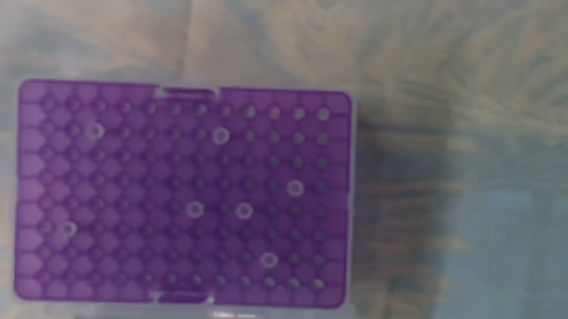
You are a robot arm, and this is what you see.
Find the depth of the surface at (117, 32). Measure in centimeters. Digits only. 39.4
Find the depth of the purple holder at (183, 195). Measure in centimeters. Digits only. 34.6
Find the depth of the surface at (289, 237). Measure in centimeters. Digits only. 34.2
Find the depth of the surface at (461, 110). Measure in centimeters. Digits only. 37.8
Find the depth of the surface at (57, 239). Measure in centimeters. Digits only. 35.2
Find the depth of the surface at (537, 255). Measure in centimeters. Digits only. 37.5
